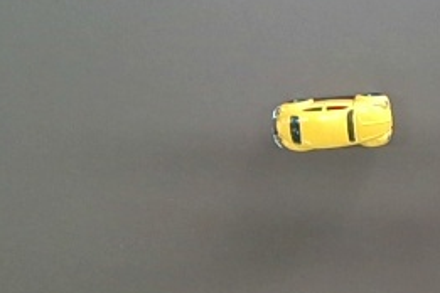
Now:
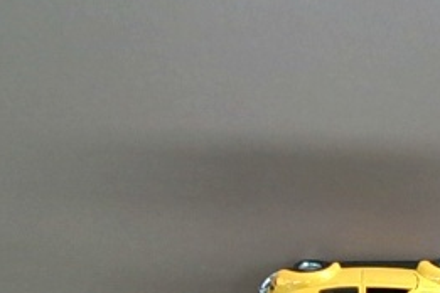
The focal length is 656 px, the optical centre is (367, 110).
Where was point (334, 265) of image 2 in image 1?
[310, 99]
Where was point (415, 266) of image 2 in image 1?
[353, 97]
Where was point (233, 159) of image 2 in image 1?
[252, 48]
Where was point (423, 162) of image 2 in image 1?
[353, 42]
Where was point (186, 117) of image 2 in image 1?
[225, 27]
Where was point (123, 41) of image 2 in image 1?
out of view
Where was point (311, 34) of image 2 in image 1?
out of view
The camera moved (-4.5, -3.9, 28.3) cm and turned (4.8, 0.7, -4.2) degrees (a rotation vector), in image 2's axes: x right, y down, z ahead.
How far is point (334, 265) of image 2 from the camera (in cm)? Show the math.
Same point in image 1: (310, 99)
Lens distortion: small
Corrected for the turn = (310, 99) rotated by (-4.8, -0.7, 4.2) degrees = (301, 150)
Parallax in y = 150 − 265 = -115 px
Pixels from centre = 150 − 110 = 40 px
Depth = (focal length × move down − pixels from centre × move ahead) / parallax = (656 × (-3.9) − 40 × 28.3) / (-115) = (-2558.4 − 1132) / (-115) = -3690.4 / (-115) = 32.1 cm
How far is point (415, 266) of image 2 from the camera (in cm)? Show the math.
Same point in image 1: (353, 97)
Lens distortion: small
Corrected for the turn = (353, 97) rotated by (-4.8, -0.7, 4.2) degrees = (344, 151)
Parallax in y = 151 − 266 = -115 px
Pixels from centre = 151 − 110 = 41 px
Depth = (focal length × move down − pixels from centre × move ahead) / parallax = (656 × (-3.9) − 41 × 28.3) / (-115) = (-2558.4 − 1160.3) / (-115) = -3718.7 / (-115) = 32.3 cm
